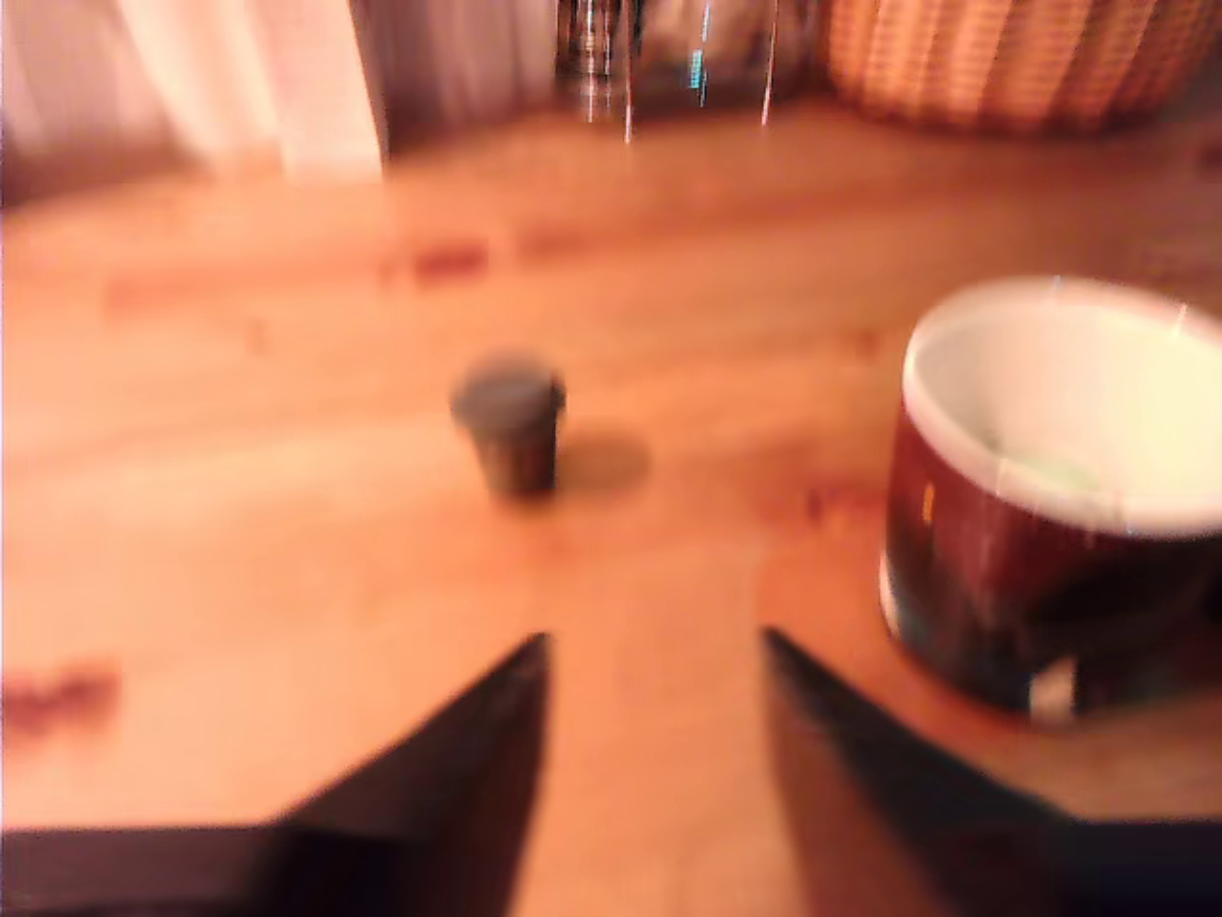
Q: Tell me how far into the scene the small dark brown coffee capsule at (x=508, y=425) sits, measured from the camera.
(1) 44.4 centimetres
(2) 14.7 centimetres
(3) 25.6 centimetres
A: (3)
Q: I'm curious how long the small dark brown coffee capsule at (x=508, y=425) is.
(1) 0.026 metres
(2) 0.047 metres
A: (2)
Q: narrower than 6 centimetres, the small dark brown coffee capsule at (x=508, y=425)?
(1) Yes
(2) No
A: (1)
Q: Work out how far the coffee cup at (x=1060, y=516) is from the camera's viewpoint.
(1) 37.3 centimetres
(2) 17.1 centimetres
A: (2)
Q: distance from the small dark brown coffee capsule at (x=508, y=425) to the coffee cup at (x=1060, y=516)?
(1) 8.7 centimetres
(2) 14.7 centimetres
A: (2)
